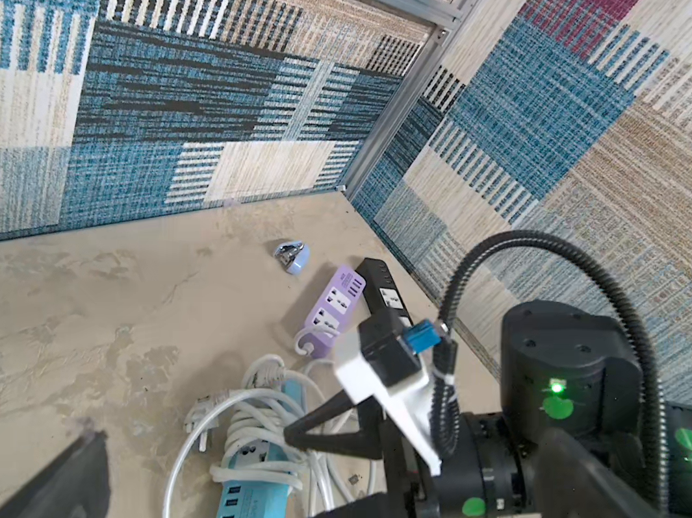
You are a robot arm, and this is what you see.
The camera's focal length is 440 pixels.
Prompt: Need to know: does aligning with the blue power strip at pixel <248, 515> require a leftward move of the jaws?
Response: Yep.

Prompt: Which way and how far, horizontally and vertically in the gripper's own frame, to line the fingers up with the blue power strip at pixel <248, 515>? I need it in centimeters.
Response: Go 6.4 cm left and 29.3 cm down.

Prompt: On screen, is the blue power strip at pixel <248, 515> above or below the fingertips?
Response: The blue power strip at pixel <248, 515> appears below the fingertips in the photo.

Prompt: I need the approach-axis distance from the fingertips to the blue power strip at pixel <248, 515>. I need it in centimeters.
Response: The blue power strip at pixel <248, 515>: 15.1 cm.

